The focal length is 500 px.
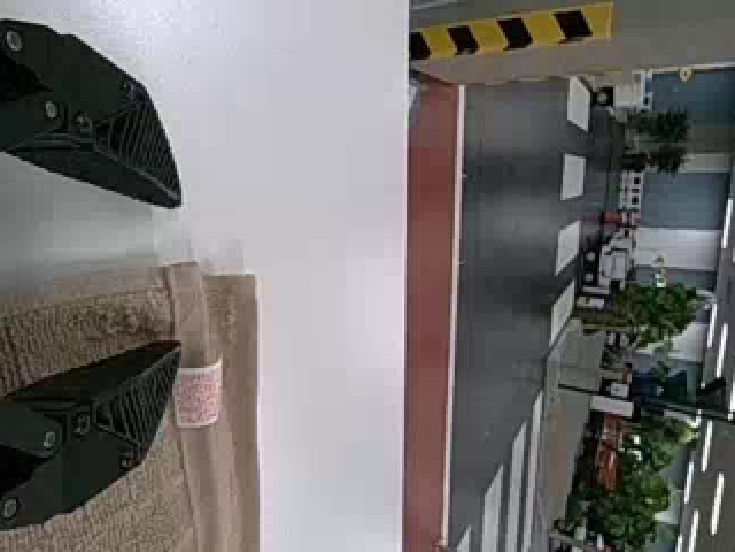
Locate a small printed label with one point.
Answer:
[200,394]

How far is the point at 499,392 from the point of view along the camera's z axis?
428.9cm

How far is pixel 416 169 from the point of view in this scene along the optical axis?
2.454m

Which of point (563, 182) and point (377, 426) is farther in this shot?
point (563, 182)

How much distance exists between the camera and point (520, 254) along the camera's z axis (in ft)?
14.660

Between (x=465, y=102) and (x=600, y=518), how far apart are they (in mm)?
9063

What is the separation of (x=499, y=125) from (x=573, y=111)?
10.754ft

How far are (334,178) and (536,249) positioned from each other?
5.021 m

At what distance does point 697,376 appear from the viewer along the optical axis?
1265.4cm

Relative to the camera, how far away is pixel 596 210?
30.786 ft

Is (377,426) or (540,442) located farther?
(540,442)

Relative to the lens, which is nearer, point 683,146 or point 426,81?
point 426,81

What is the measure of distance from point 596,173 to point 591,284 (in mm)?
1949

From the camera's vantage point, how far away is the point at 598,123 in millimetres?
8559

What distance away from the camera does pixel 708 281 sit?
1330.3 cm

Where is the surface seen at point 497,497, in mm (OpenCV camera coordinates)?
(1188, 2038, 4585)

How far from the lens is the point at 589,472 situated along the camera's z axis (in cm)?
1037.1

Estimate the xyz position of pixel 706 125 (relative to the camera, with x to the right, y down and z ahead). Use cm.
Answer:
(855.7, -380.8, 1264.7)
